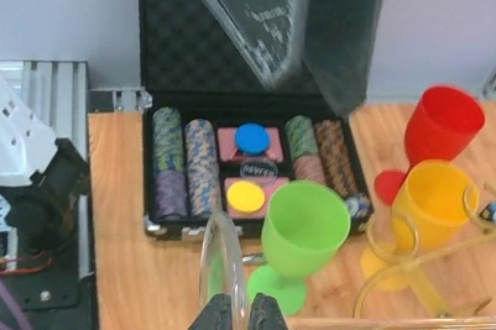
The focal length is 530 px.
[request] Which horizontal direction in the camera image points from the red cup at 445,122 toward the green cup at 307,215: left or right?
[reply] Left.
[request] Looking through the camera, which side of the green cup at 307,215 does the red cup at 445,122 sit on, left or right?
[reply] Right.
